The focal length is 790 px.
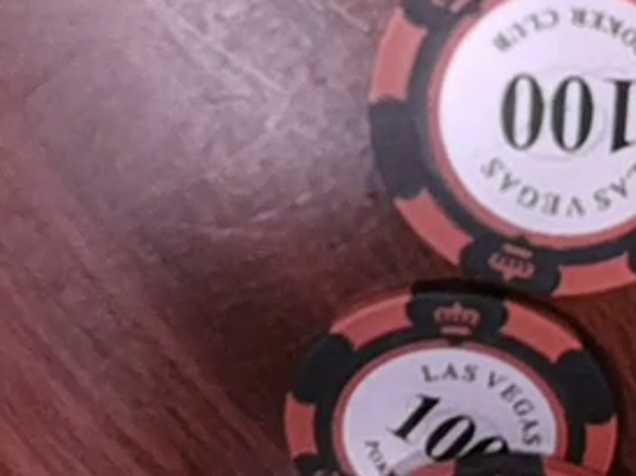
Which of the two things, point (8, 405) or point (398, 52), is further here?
point (8, 405)

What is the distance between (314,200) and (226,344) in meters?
0.02

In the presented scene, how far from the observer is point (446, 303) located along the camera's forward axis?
0.277 feet

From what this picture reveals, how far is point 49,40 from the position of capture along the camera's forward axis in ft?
0.28

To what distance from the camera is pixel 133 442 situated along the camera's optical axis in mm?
105

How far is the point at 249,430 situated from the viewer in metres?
0.10

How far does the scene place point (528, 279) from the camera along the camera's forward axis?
8.1 centimetres

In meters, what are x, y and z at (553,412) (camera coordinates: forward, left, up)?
(0.087, -0.027, -0.020)

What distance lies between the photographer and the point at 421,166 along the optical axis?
0.259 ft

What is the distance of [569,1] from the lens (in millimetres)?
70

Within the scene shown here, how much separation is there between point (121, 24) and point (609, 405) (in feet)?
0.23

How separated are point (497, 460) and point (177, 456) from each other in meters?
0.04

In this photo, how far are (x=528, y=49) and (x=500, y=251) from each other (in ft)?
0.07

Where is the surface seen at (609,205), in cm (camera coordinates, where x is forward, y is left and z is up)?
(7.6, -3.0, 0.3)

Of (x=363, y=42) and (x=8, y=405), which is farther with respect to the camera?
(x=8, y=405)

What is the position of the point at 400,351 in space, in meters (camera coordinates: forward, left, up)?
(0.087, -0.009, -0.013)

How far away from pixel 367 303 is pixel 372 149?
1.7 centimetres

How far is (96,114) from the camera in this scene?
0.288 feet

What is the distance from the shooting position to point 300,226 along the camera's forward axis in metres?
0.09
